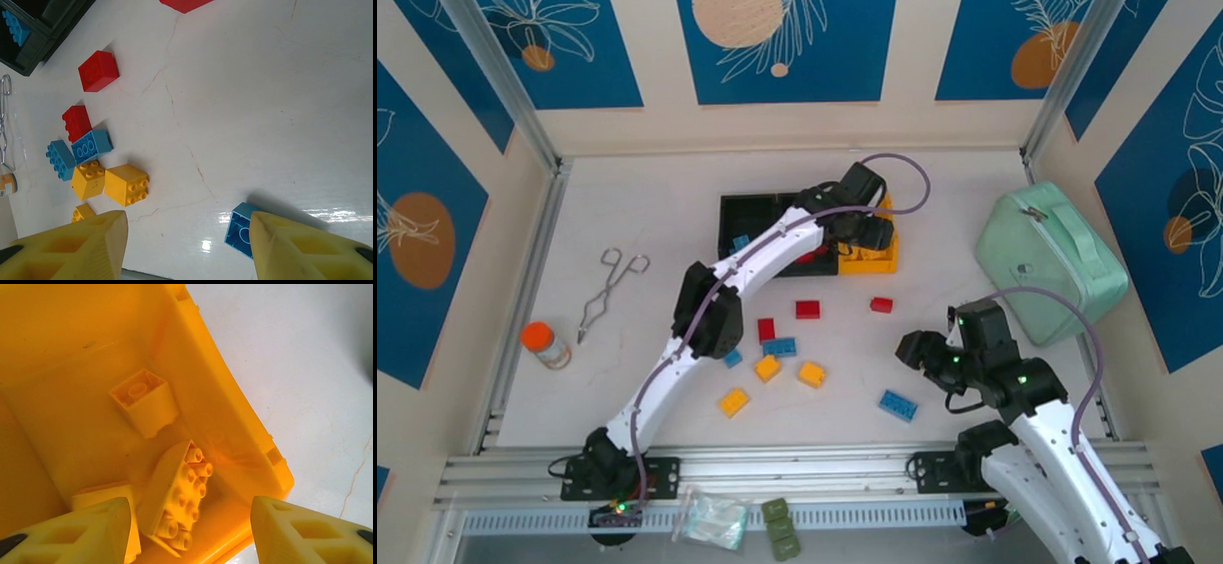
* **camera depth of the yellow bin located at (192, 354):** 0.12 metres
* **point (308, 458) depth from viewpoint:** 0.20 metres
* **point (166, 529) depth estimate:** 0.12 metres
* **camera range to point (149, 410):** 0.15 metres
